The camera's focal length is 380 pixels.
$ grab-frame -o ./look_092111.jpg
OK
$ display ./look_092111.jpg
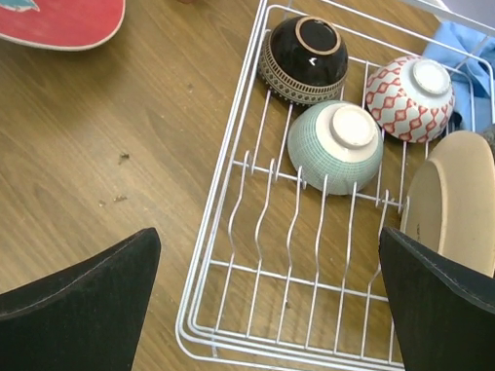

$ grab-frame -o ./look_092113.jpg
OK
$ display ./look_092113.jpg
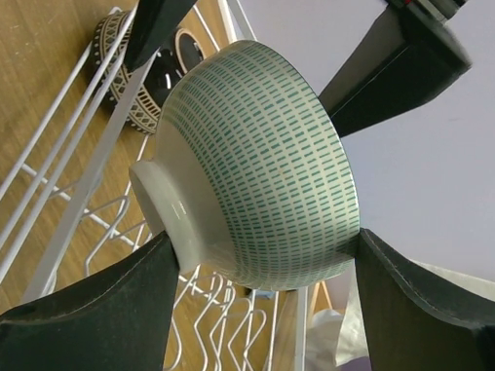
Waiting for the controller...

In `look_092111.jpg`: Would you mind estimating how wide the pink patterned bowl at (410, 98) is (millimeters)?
103 mm
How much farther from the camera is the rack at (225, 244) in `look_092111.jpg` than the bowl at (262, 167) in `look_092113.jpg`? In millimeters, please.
276 mm
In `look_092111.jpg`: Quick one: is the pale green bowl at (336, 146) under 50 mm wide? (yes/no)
No
